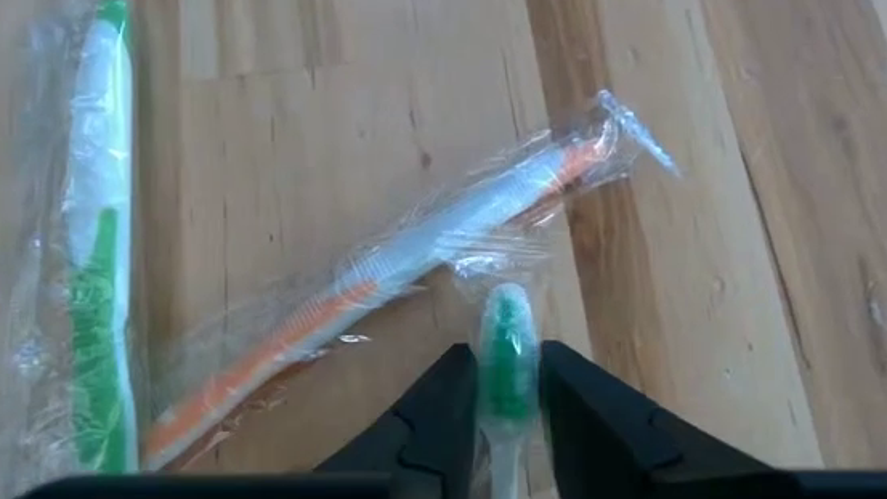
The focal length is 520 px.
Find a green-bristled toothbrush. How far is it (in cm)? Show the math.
Position in the image: (95, 209)
Edge pixels: (68, 234), (129, 234)
Size in pixels = 129 - 68 = 61 px
Physical size ≈ 1.2 cm
Depth = focal length · physical size / size in pixels = 520 · 1.2 / 61 = 10.2 cm
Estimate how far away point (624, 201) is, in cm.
11.9
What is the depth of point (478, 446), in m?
0.100
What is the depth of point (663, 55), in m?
0.127
